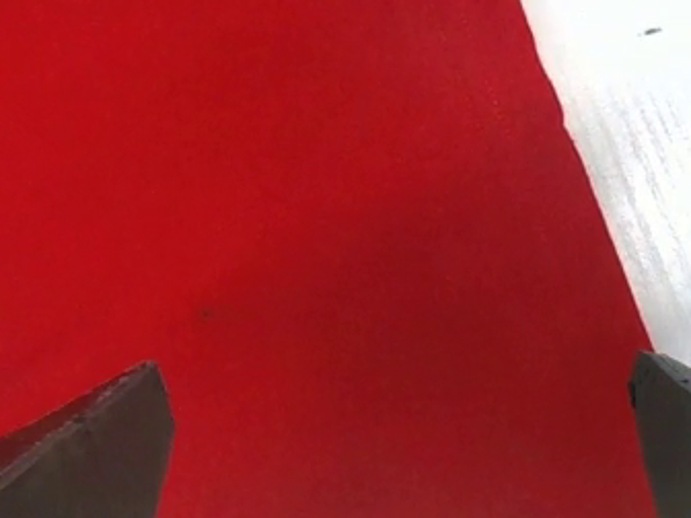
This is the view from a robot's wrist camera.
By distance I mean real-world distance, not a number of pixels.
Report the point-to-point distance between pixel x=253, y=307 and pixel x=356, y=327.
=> Somewhere around 30 mm.
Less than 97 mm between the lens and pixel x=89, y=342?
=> No.
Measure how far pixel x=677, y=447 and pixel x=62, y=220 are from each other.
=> Around 185 mm.
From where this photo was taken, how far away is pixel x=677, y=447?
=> Around 122 mm.
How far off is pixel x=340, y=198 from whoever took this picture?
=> Approximately 220 mm.
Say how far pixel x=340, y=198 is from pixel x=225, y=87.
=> roughly 45 mm
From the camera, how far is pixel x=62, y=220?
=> It's roughly 242 mm from the lens.
